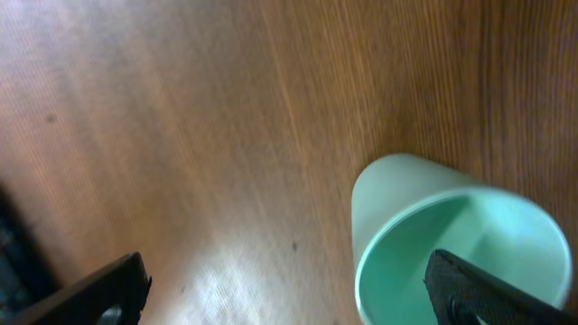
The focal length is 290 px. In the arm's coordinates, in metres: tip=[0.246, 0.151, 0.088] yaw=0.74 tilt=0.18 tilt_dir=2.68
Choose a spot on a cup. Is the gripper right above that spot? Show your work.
Cup: pixel (430, 221)
Where the gripper would land: (299, 172)
Gap right in the image ≈ 0.079 m
Gap up in the image ≈ -0.022 m
Image right, in the arm's axes = (cos(yaw), sin(yaw)) = (cos(0.74), sin(0.74)) = (0.738, 0.674)
Image up, in the arm's axes = (-sin(yaw), cos(yaw)) = (-0.674, 0.738)
Move = gap right × image right + gap up × image up = 0.079 × (0.738, 0.674) + (-0.022) × (-0.674, 0.738) = (0.073, 0.037) m
Target = tip + move = (0.246, 0.151) + (0.073, 0.037) = (0.319, 0.188) m
Distance to move = √(0.073² + 0.037²) = 0.082 m
Lined up (within 0.02 m)? 0.082 ≥ 0.02, so no
